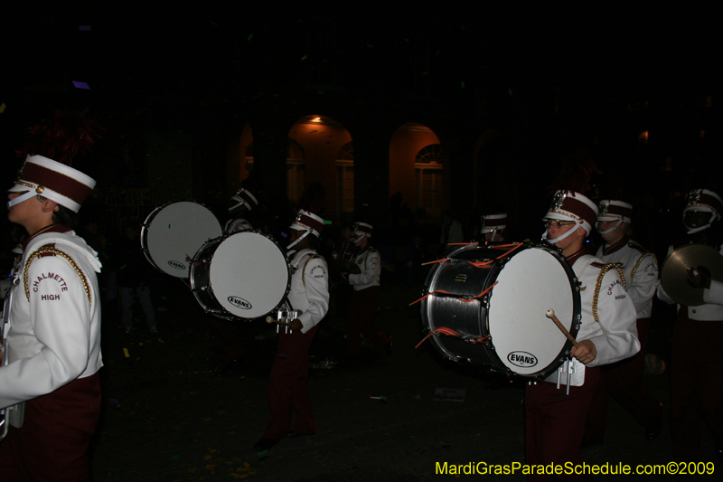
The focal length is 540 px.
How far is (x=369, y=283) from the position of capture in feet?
24.5

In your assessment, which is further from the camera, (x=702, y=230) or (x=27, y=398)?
(x=702, y=230)

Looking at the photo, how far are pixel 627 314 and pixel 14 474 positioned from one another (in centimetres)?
322

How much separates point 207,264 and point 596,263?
285cm

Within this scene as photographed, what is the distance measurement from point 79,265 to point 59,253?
10 centimetres

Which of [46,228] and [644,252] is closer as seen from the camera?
[46,228]

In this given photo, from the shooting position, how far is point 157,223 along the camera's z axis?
5531 millimetres

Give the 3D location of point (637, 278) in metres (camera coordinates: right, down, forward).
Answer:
(2.46, 0.33, 4.82)

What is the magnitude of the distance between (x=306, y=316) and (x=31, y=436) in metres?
2.24

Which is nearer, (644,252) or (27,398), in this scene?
(27,398)

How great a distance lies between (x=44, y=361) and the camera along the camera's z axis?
221 cm

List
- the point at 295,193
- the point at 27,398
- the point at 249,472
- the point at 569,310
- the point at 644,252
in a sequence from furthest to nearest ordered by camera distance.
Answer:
the point at 295,193 → the point at 644,252 → the point at 249,472 → the point at 569,310 → the point at 27,398

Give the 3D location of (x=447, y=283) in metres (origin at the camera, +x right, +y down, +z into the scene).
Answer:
(0.46, 0.23, 2.90)

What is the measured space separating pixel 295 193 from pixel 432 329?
1796 cm

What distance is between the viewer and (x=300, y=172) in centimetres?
2050

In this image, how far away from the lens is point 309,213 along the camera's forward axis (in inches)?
195

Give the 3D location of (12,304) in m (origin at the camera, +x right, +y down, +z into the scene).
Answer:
(-1.57, 0.28, 2.43)

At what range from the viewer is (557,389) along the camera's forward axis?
9.76 ft

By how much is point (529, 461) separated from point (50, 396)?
251 cm

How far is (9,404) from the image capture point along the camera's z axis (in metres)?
2.21

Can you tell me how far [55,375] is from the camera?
87.0 inches

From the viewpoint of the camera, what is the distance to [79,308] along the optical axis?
230cm

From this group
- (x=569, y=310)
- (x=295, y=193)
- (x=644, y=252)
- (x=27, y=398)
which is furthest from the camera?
(x=295, y=193)
